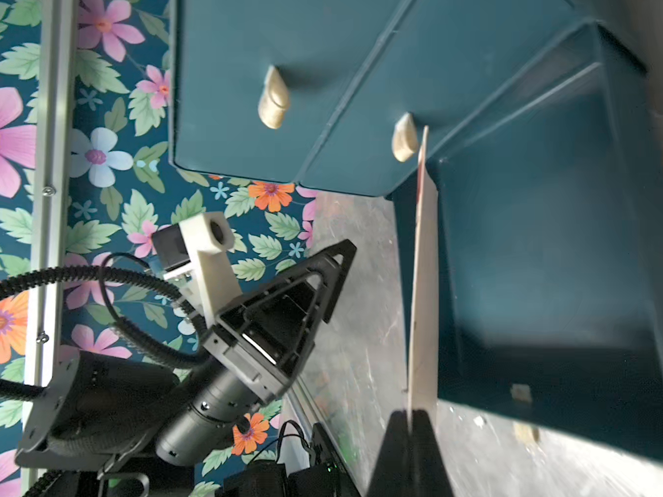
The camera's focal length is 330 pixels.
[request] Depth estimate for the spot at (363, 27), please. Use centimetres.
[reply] 13 centimetres.
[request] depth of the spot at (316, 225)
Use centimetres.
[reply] 67 centimetres.
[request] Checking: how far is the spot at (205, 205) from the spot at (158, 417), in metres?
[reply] 0.48 metres.
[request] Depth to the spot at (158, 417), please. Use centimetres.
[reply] 27 centimetres.
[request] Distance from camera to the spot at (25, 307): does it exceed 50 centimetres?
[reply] Yes.
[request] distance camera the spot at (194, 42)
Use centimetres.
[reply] 14 centimetres.
